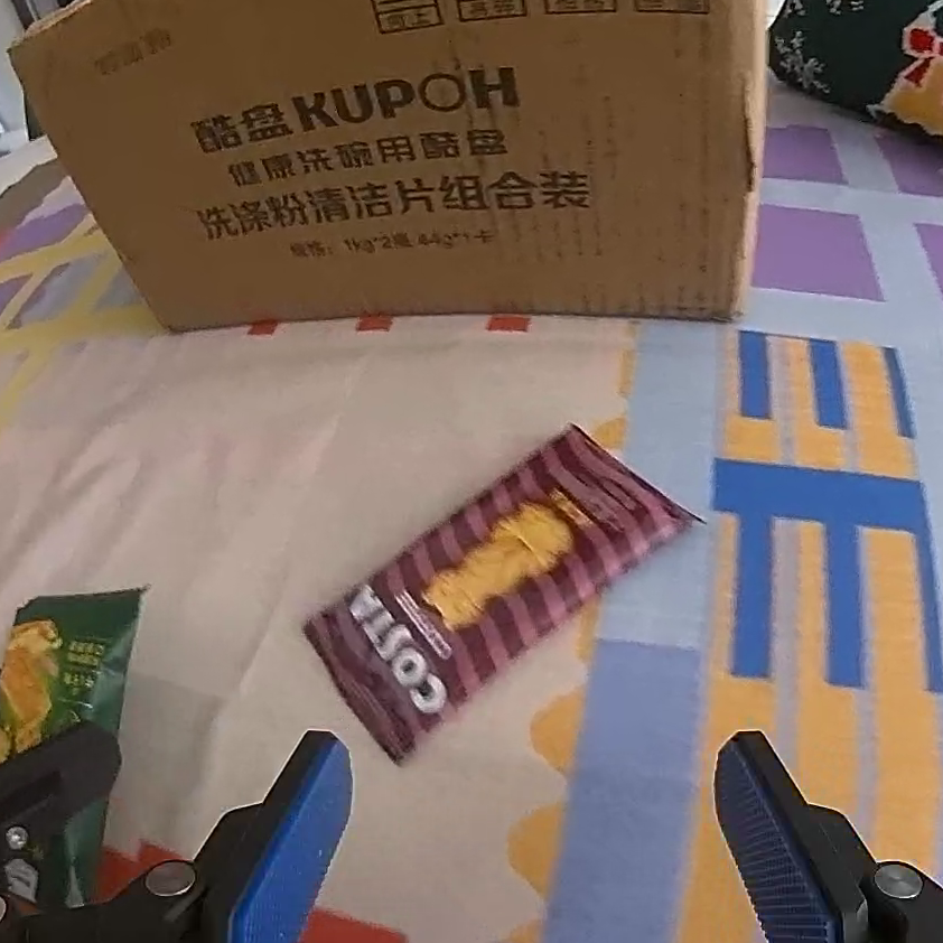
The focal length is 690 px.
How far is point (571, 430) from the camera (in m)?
0.186
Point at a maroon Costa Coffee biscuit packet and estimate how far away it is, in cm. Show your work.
Position in the image: (408, 645)
Opposite edges: (345, 697), (627, 469)
Size in pixels = √((627 − 345)² + (697 − 469)²) = 363 px
True size ≈ 9.1 cm
Depth = focal length × true size / size in pixels = 690 × 9.1 / 363 = 17.3 cm
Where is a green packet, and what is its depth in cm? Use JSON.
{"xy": [65, 661], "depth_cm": 13.8}
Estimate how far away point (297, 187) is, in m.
0.183
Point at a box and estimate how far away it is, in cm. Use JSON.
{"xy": [482, 84], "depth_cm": 14.7}
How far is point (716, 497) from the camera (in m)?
0.178
